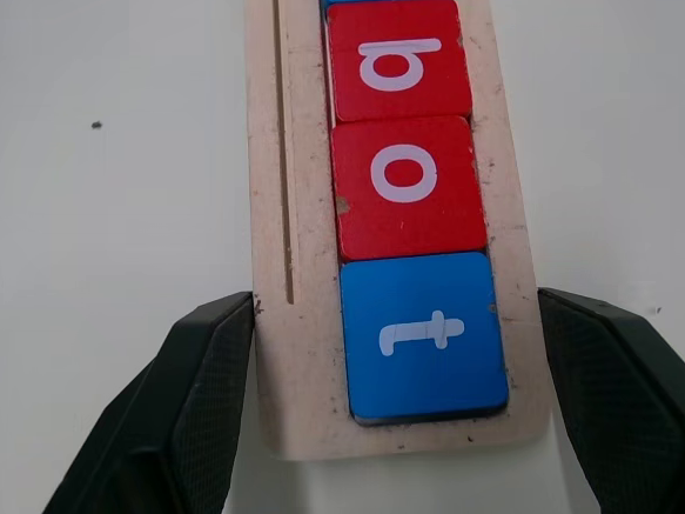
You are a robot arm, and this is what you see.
Prompt: How far away from the viewer does point (x=349, y=435) sit?
A) 2.4 inches
B) 3.5 inches
C) 1.6 inches
Response: B) 3.5 inches

Prompt: Out of point (x=380, y=191) and point (x=649, y=362), which one is the farther away?
A) point (x=380, y=191)
B) point (x=649, y=362)
Response: A) point (x=380, y=191)

Prompt: Need depth of point (x=438, y=85) from the camera.
A) 8.4 inches
B) 4.0 inches
C) 5.8 inches
D) 12.1 inches
Response: B) 4.0 inches

Prompt: For this image, determine the depth of point (x=569, y=386).
A) 3.3 inches
B) 1.9 inches
C) 1.1 inches
Response: A) 3.3 inches

Prompt: Out of point (x=451, y=171) and point (x=217, y=462), which is closer in?
A) point (x=451, y=171)
B) point (x=217, y=462)
Response: B) point (x=217, y=462)

